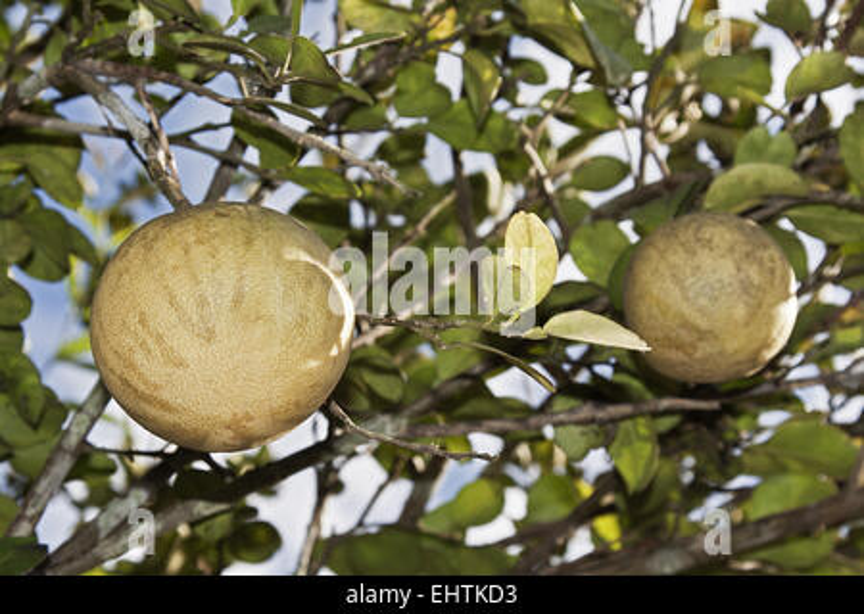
Jaw opening for the ripe fruit on branch located at [221, 327]?
A) 4.8 centimetres B) 8.3 centimetres
-> B
i need the depth for the ripe fruit on branch located at [221, 327]
A) 61.0 centimetres B) 29.3 centimetres C) 42.3 centimetres
-> C
